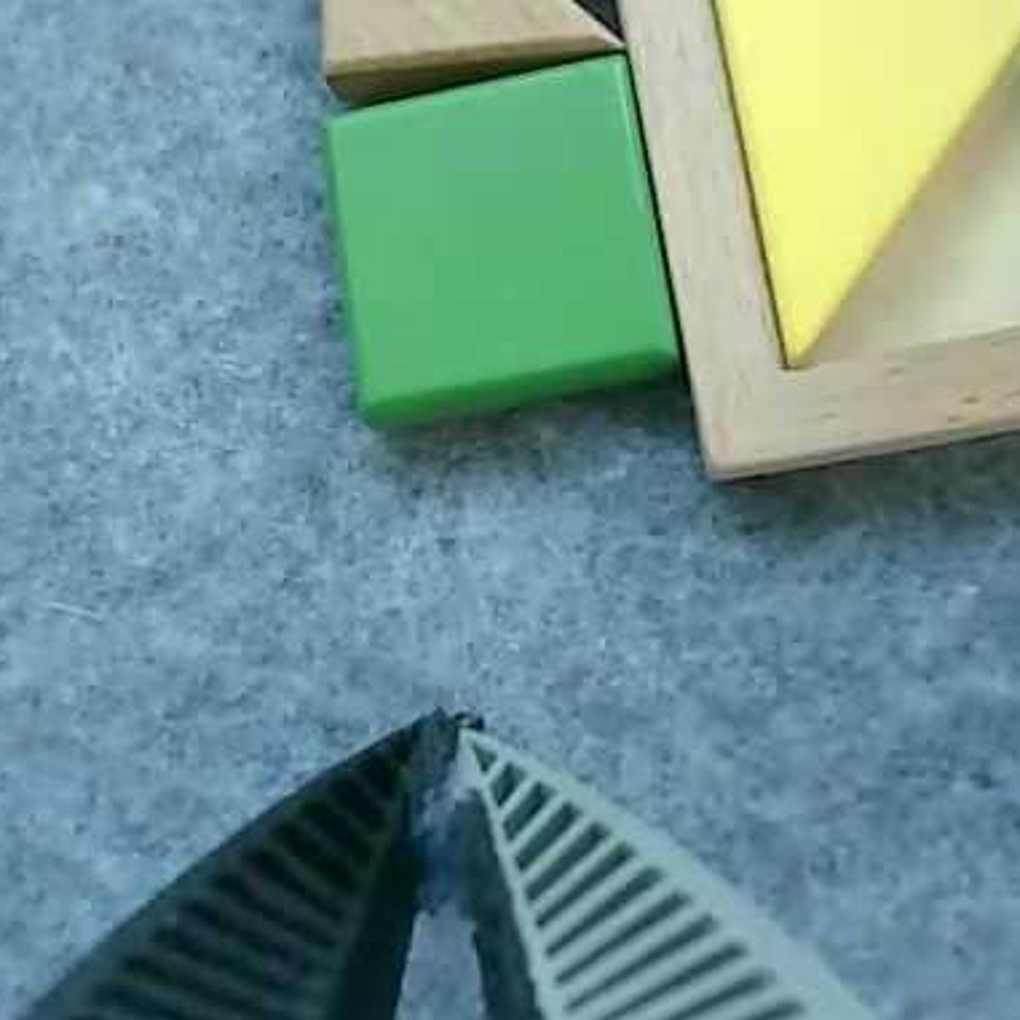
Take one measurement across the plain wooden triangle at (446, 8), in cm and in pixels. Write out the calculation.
Real size ≈ 2.8 cm
Edge pixels: (322, 8), (579, 8)
Apparent size = 579 - 322 = 257 px
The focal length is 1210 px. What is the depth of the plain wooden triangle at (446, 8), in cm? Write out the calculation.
Distance = focal length * real size / apparent size = 1210 * 2.8 / 257 = 13.2 cm
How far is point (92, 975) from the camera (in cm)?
8.9
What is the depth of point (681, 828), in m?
0.129
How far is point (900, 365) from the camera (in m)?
0.121
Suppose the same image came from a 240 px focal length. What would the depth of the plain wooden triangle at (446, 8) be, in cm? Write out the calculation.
Distance = focal length * real size / apparent size = 240 * 2.8 / 257 = 2.6 cm
